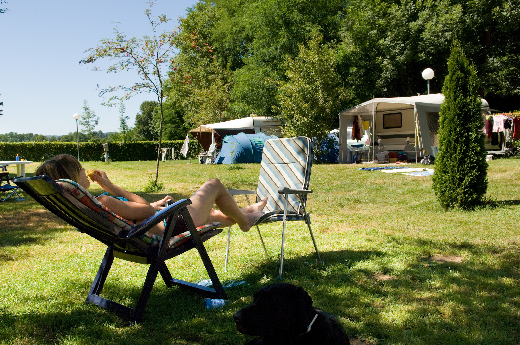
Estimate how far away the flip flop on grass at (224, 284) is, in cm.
295.9
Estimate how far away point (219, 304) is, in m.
2.547
